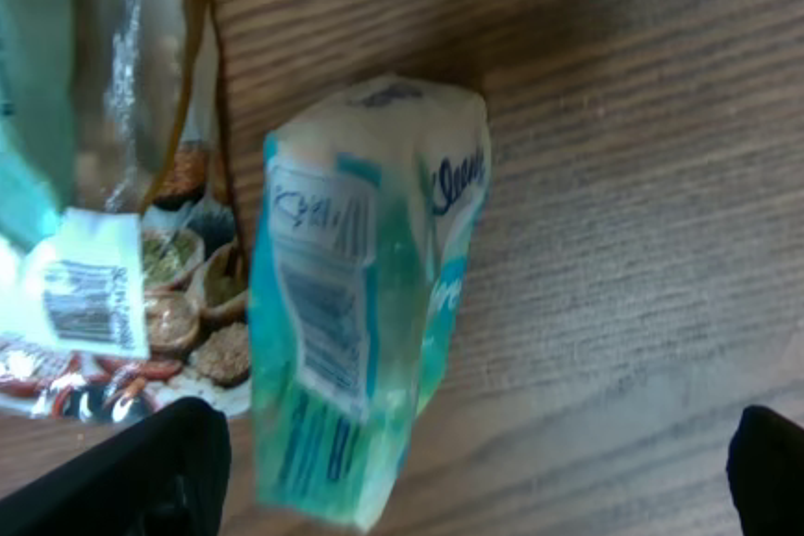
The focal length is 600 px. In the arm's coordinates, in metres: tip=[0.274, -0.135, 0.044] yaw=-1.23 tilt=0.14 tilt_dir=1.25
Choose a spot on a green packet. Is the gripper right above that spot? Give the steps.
Green packet: pixel (378, 162)
Where the gripper would land: (492, 280)
Offset right in the image ~ -0.012 m
Offset up in the image ~ 0.045 m
Image right, in the arm's axes = (cos(yaw), sin(yaw)) = (cos(-1.23), sin(-1.23)) = (0.334, -0.942)
Image up, in the arm's axes = (-sin(yaw), cos(yaw)) = (0.942, 0.334)
Move = offset right * image right + offset up * image up = -0.012 * (0.334, -0.942) + 0.045 * (0.942, 0.334) = (0.038, 0.026) m
New position = tip + move = (0.274, -0.135) + (0.038, 0.026) = (0.312, -0.109) m
Distance to move = sqrt(0.038**2 + 0.026**2) = 0.046 m
Lined up (within 0.02 m)? 0.046 >= 0.02, so no
